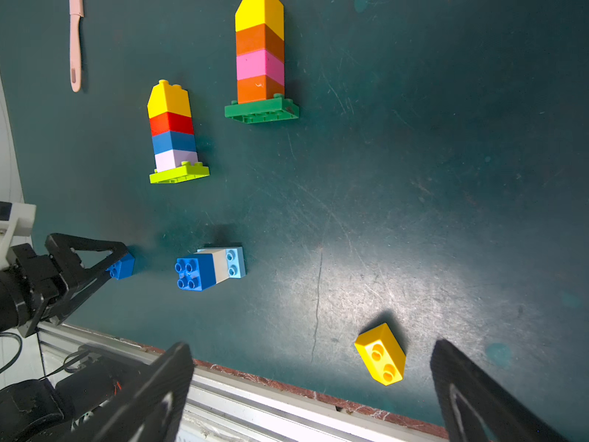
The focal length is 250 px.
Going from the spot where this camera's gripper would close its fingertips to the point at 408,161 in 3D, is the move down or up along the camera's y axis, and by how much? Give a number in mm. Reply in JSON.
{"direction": "up", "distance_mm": 95}

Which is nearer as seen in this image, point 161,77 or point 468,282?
point 468,282

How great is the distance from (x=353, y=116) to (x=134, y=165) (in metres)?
0.325

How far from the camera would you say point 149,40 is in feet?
1.076

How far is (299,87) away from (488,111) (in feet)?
0.507

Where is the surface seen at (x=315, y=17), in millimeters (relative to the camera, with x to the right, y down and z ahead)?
(19, -171, 220)

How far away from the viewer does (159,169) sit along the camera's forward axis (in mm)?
293

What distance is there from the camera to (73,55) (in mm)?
400

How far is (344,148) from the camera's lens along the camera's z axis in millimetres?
220

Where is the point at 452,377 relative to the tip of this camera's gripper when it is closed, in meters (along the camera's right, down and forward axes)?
(0.049, 0.001, -0.013)

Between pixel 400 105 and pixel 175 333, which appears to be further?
pixel 175 333

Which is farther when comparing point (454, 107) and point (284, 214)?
point (284, 214)

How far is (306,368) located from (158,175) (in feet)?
0.855

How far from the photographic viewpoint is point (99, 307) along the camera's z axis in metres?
0.467

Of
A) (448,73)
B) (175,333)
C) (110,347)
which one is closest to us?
(448,73)

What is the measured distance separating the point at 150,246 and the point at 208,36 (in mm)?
271

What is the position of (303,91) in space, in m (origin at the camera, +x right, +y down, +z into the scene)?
(0.009, -0.115, 0.233)

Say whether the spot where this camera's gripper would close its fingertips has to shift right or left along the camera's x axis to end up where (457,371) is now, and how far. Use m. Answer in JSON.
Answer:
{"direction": "right", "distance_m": 0.050}

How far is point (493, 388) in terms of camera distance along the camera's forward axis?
0.229 feet

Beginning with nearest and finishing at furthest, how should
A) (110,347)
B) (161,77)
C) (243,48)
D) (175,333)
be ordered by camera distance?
(243,48), (161,77), (175,333), (110,347)

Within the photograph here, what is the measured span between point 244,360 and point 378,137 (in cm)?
28.0

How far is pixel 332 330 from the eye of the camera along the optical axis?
247 millimetres

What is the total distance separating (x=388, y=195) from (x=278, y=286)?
0.478ft

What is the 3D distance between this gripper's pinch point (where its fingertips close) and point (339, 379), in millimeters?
188

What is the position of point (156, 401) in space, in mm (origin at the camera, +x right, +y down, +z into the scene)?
(-43, 53, 81)

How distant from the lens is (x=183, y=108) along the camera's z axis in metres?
0.294

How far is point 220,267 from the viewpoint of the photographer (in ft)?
0.925
